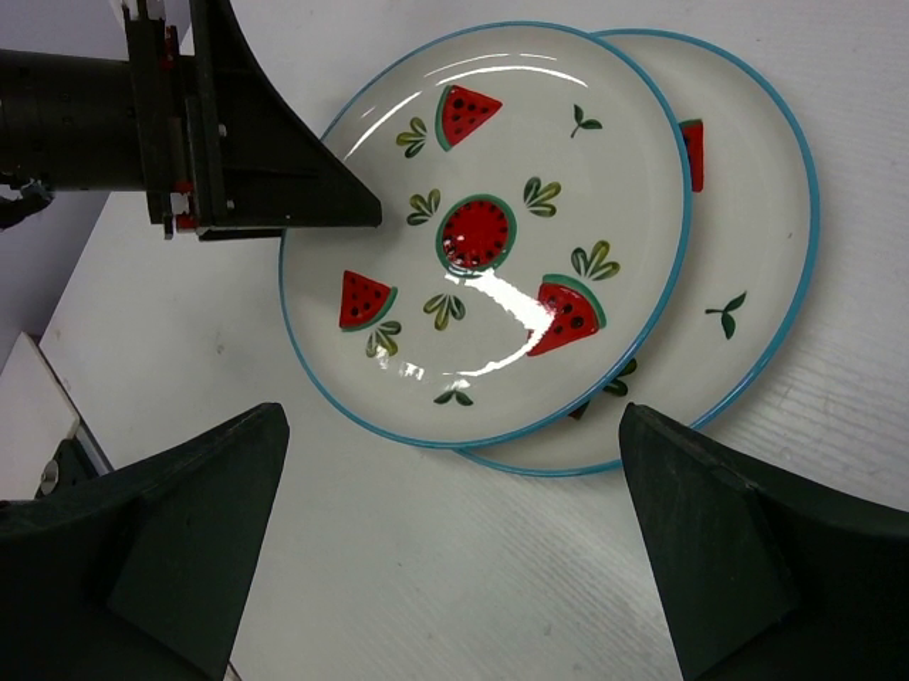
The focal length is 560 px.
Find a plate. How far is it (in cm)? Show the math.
Pixel: (519, 152)
Edges: (406, 441), (571, 30)
Size in the image = √((571 - 406)² + (441 - 30)²) = 443 px
Physical size ≈ 20.1 cm
Distance from the camera = focal length · physical size / size in the image = 560 · 20.1 / 443 = 25.4 cm
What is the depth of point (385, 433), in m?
0.25
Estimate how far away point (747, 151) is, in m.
0.23
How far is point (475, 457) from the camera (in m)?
0.24
